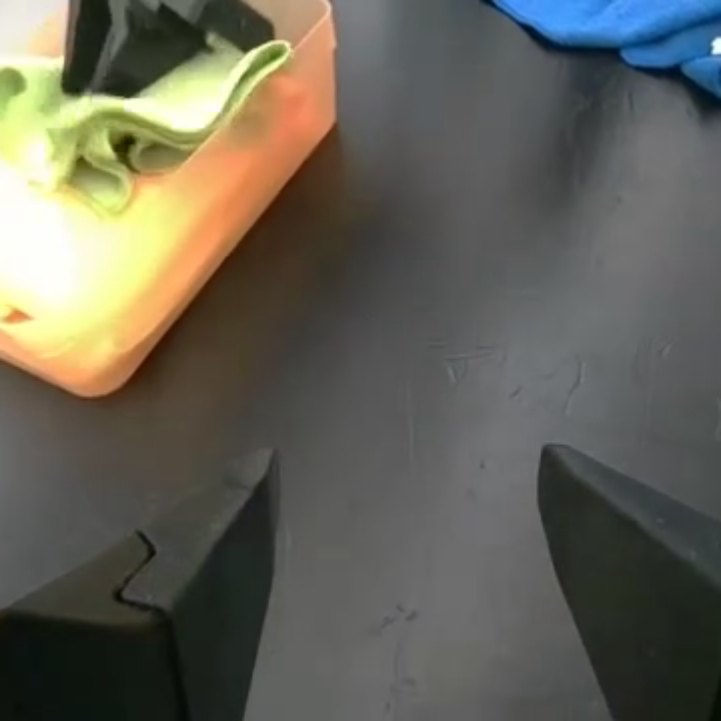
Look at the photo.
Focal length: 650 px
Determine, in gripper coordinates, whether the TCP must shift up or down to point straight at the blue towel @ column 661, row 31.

In the gripper's own frame, the vertical direction toward the blue towel @ column 661, row 31 is up.

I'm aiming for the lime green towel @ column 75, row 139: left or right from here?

Left, judging by the image.

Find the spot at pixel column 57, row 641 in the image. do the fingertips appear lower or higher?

The fingertips are higher in the image.

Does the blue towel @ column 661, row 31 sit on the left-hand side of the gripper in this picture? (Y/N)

N

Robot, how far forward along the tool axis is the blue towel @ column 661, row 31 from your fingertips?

Close to 0.338 meters.

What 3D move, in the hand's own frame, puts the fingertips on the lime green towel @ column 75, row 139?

It's 0.138 meters left, 0.053 meters up and 0.215 meters forward.

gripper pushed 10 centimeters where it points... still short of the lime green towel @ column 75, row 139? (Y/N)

Y

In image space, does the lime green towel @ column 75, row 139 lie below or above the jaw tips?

In the picture, the lime green towel @ column 75, row 139 is above the jaw tips.

